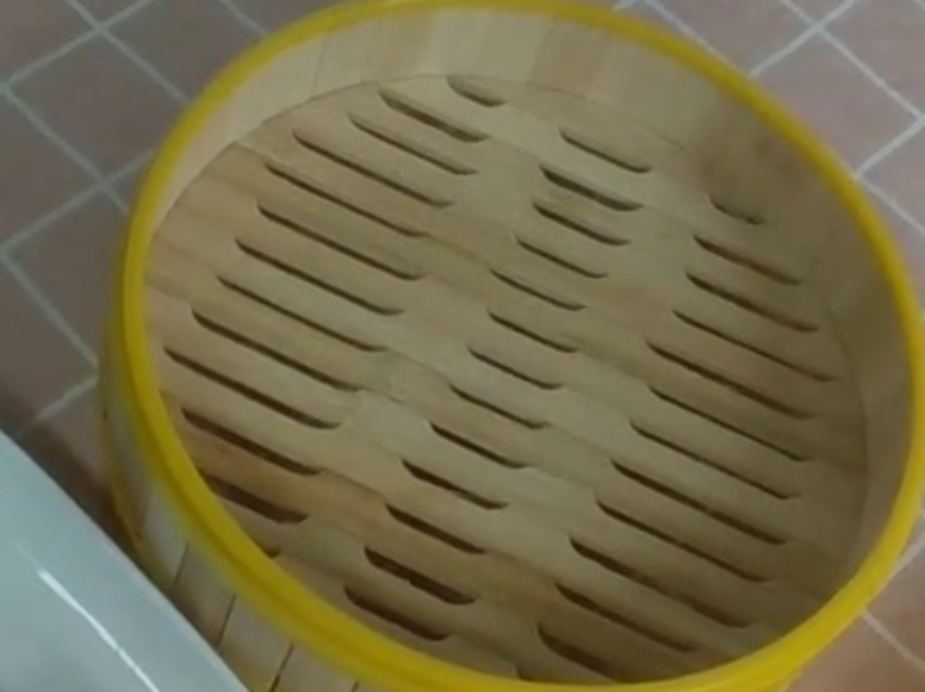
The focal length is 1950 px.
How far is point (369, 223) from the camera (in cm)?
58.0
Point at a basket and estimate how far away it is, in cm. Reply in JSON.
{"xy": [516, 376], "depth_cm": 56.0}
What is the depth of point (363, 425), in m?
0.54
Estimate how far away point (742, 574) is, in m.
0.54
